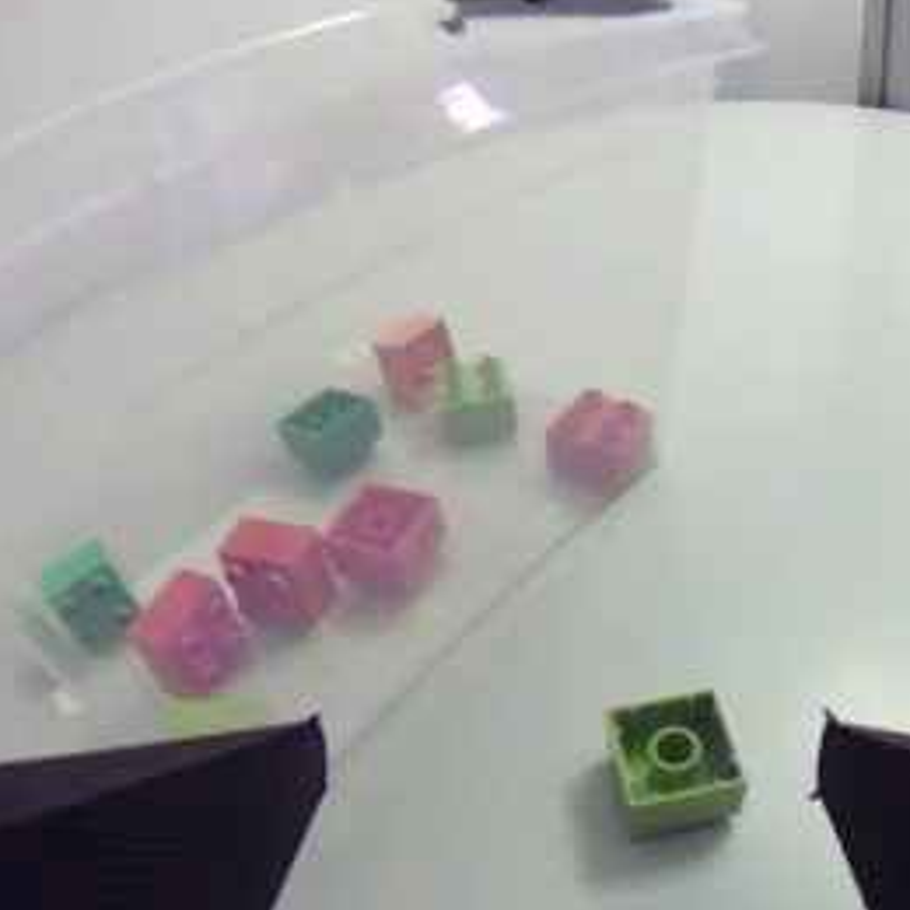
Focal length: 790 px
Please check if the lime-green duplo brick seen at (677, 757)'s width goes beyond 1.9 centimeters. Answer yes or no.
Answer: yes
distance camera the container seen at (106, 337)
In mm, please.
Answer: Depth: 106 millimeters.
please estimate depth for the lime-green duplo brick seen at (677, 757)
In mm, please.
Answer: It's 211 millimeters away.
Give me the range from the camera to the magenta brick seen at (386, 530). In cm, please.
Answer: It's roughly 20.4 centimeters from the lens.
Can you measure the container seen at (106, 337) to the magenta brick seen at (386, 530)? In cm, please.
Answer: Estimated: 10.5 centimeters.
